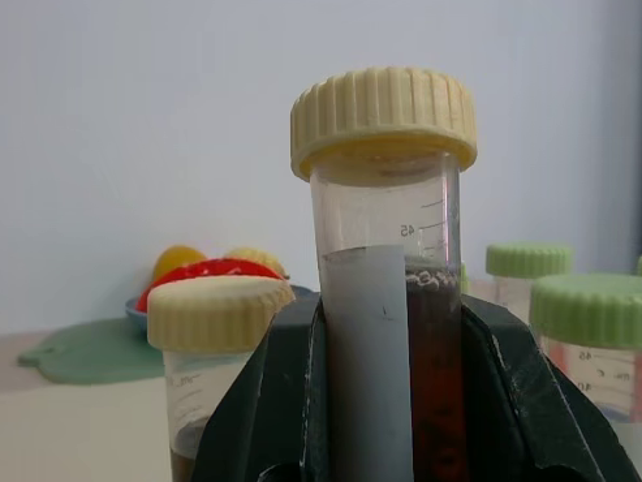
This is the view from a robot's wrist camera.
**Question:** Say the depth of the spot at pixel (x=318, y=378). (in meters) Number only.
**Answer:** 0.074

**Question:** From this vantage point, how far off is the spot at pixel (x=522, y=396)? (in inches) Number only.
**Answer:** 2.4

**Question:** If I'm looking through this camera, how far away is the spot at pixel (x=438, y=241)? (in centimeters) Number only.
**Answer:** 8.2

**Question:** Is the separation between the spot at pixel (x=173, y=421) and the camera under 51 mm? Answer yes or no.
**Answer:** No

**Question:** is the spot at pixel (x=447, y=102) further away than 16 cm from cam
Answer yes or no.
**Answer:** No

